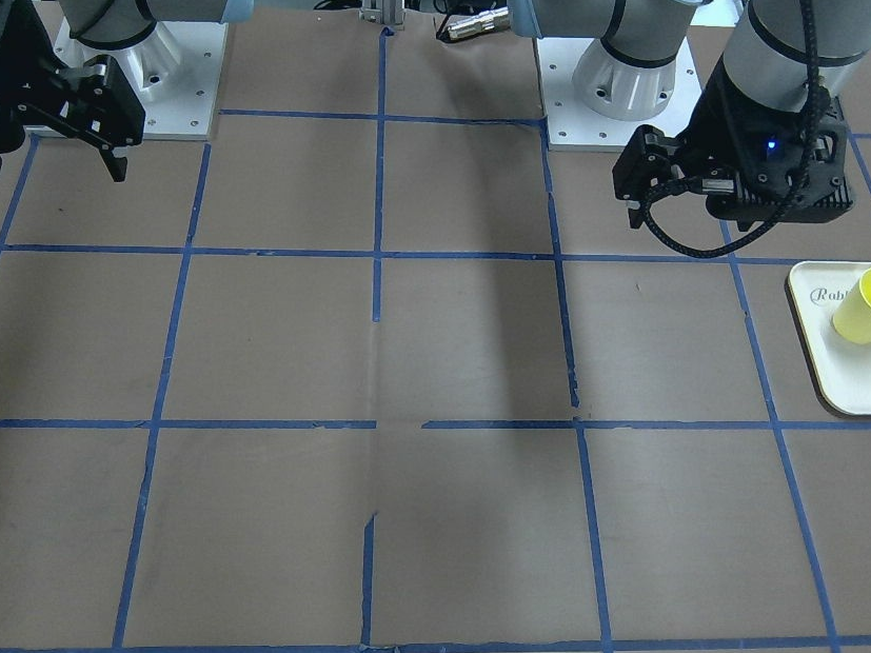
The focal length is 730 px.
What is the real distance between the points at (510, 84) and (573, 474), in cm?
62.3
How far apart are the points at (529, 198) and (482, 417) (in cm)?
33.9
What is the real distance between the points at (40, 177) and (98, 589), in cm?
56.9
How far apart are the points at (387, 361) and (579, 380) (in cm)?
23.7
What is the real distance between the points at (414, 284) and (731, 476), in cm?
44.2
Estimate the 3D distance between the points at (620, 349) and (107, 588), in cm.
63.7
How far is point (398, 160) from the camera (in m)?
1.049
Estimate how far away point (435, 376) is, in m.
0.891
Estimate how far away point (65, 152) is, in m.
1.037
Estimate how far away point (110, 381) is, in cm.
86.5
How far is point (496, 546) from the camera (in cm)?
79.0
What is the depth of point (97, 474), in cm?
80.7
